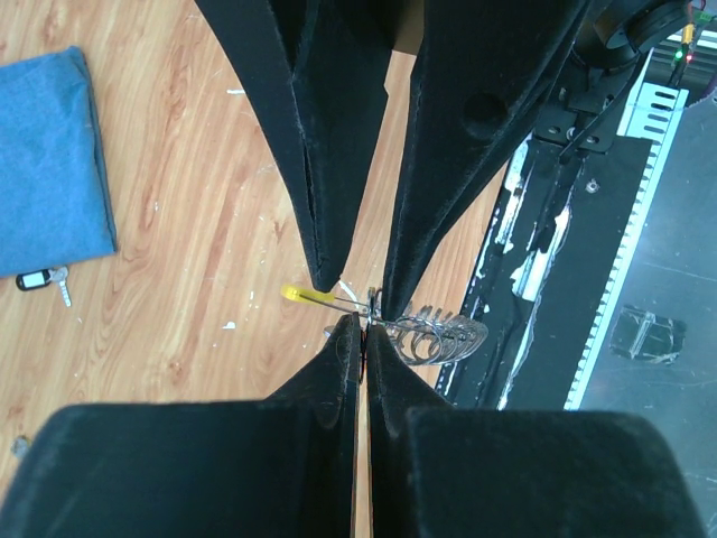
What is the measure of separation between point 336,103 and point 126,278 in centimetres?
48.2

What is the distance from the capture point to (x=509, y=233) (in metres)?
0.424

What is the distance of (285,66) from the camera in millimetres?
83

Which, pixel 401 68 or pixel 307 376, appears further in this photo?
pixel 401 68

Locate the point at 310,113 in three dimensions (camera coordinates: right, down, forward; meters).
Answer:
(-0.011, -0.033, 0.092)

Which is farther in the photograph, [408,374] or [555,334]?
[555,334]

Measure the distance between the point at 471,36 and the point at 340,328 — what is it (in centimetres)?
8.6

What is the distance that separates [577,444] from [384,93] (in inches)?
4.71

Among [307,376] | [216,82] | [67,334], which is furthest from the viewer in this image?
[67,334]

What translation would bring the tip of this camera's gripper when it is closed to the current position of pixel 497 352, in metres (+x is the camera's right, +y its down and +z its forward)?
(0.129, 0.059, 0.275)

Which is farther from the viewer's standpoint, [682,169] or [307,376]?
[682,169]

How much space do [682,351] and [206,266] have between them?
0.477 meters

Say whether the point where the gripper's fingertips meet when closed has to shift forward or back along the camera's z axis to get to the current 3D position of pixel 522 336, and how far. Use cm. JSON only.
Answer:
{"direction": "forward", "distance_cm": 27.0}

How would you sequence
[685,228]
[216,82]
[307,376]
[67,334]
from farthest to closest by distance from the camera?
[67,334] > [216,82] > [685,228] > [307,376]

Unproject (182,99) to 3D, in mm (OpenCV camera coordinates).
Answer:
(-205, -194, 485)

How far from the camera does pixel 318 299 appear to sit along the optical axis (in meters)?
0.457

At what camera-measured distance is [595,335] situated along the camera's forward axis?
0.406 m

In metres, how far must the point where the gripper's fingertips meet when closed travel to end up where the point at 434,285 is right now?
0.295

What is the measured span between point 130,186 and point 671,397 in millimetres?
597

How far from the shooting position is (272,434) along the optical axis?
0.109 feet

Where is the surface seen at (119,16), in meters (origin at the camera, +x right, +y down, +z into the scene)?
(-0.284, -0.296, 0.499)

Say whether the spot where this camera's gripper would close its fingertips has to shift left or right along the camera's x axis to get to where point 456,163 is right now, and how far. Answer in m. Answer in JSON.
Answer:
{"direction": "right", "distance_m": 0.018}

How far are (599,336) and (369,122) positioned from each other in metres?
0.369

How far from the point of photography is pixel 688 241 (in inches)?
15.44

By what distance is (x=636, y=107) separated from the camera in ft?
1.313

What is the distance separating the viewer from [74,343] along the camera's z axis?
20.17 inches

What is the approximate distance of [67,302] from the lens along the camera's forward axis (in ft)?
1.683
